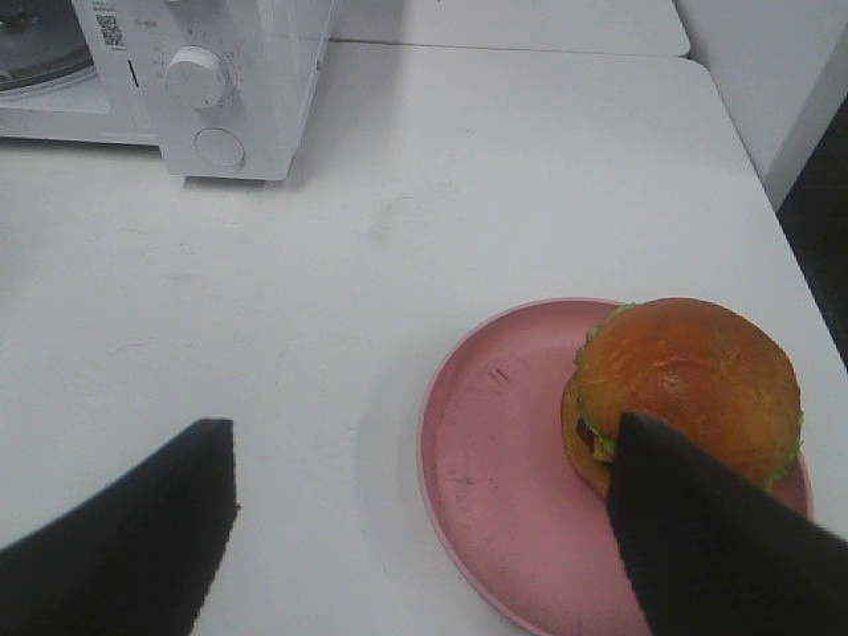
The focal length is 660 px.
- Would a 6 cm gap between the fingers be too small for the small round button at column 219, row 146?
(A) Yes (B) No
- B
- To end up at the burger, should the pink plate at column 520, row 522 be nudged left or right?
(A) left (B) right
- B
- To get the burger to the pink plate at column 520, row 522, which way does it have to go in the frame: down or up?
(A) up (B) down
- B
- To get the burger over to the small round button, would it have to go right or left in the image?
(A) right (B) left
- B
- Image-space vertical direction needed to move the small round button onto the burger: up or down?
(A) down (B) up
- A
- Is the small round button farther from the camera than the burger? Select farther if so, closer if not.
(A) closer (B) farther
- B
